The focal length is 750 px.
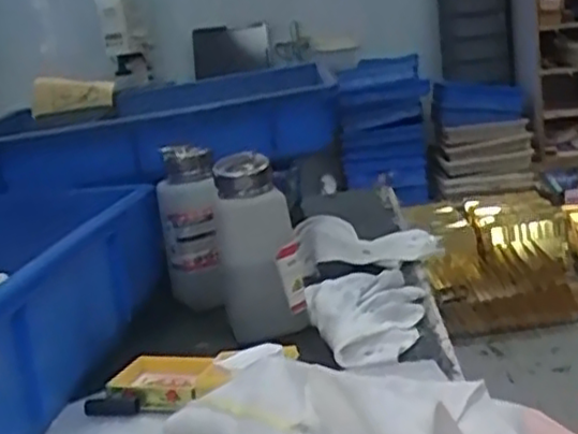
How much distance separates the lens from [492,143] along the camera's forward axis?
280.8 cm

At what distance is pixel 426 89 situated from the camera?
9.374 feet

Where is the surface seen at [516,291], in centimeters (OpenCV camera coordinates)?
(68.7, 22.5, 224.8)

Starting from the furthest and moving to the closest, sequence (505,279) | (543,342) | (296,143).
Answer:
(505,279) > (543,342) > (296,143)

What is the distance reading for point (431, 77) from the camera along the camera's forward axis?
284.5 centimetres

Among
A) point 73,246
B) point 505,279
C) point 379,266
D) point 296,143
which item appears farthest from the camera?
point 505,279

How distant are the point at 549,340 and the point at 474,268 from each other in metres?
0.41

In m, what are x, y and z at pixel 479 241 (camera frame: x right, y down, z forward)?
(0.639, 0.081, 2.494)

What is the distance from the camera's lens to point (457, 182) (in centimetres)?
273.8

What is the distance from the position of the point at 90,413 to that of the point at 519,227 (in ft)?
7.44

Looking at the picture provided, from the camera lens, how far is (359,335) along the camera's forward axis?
48.0cm

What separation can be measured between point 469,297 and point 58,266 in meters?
2.01

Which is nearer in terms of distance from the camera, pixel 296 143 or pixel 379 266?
pixel 379 266

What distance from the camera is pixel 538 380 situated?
1929 mm

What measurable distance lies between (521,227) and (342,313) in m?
2.14

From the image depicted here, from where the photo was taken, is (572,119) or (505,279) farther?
(572,119)

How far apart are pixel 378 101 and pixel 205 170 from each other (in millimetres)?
2238

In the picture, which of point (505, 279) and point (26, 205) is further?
point (505, 279)

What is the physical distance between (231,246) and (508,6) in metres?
2.48

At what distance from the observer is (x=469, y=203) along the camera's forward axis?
2677 millimetres

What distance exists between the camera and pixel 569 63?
259.9cm

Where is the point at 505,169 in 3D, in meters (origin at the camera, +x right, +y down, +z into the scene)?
(0.812, -0.179, 2.789)

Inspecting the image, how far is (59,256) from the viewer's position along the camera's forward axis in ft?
1.44
